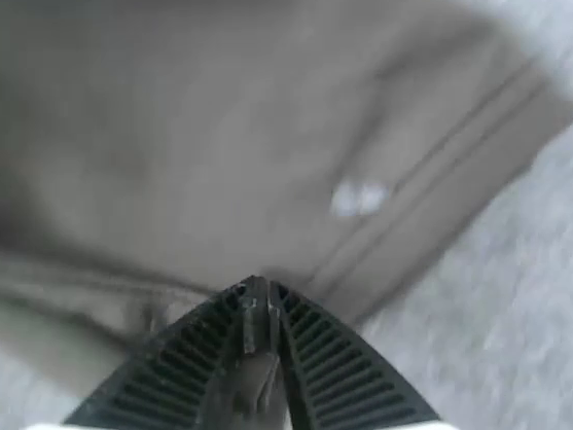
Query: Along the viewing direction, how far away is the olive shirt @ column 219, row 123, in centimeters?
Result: 14.4 cm
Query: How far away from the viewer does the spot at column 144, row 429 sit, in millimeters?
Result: 79 mm
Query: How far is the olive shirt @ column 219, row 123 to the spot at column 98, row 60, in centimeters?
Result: 3.9 cm
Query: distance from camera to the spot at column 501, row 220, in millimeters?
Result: 169 mm
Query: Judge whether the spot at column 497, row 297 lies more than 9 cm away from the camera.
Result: yes
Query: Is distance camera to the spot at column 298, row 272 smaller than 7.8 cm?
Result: no
